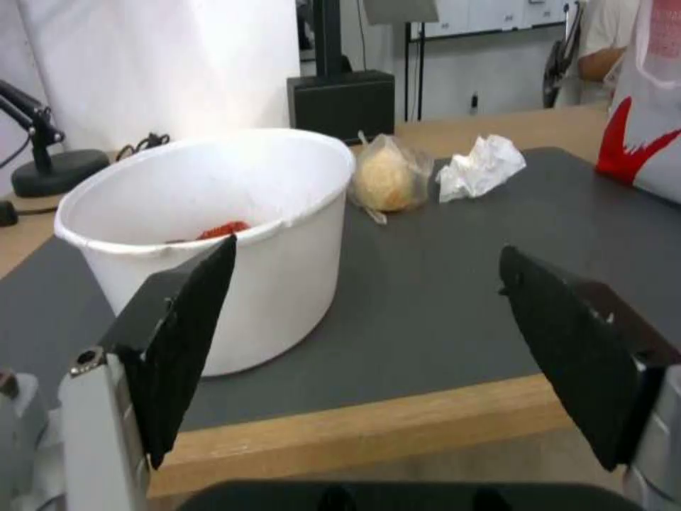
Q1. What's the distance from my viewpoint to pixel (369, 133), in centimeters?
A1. 67 centimeters

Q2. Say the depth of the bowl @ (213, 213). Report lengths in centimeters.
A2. 39 centimeters

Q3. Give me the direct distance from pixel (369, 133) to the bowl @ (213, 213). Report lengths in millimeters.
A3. 377 millimeters

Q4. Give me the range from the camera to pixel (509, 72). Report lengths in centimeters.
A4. 312 centimeters

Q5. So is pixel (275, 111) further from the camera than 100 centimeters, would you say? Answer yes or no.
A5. no

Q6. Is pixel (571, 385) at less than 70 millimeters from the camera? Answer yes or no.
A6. no

